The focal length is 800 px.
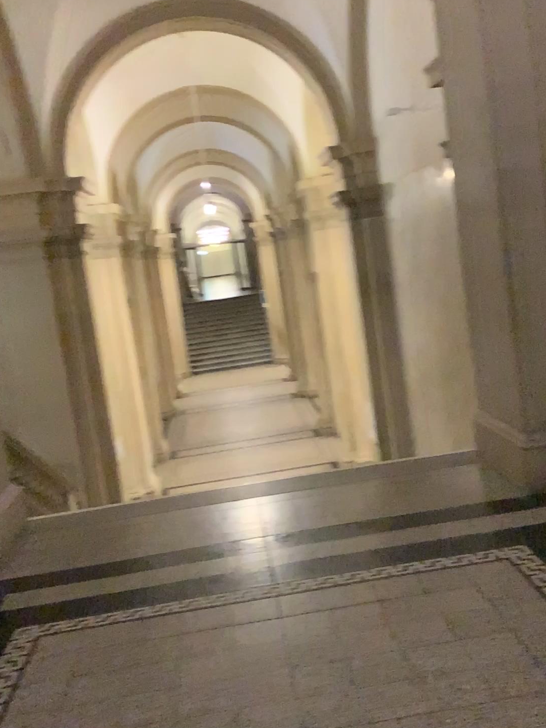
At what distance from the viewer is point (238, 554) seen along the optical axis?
4011mm

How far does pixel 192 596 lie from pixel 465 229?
2.44 meters

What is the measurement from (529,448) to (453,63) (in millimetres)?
2132

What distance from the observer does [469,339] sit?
4.77m

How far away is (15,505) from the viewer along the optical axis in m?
4.62

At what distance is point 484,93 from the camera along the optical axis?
4.11 metres

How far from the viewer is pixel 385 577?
11.5 ft

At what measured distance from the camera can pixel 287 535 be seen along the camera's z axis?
13.7 ft

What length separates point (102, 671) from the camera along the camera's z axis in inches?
119

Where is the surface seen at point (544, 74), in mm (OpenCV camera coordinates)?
(1334, -1421, 3886)

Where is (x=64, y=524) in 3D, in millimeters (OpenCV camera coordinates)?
(-1245, 956, 4853)

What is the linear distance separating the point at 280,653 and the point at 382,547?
1016 mm

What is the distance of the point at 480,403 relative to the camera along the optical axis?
481 cm

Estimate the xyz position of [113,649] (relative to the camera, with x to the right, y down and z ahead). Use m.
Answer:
(-0.62, 1.11, 3.20)

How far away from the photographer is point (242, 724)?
2.57 meters
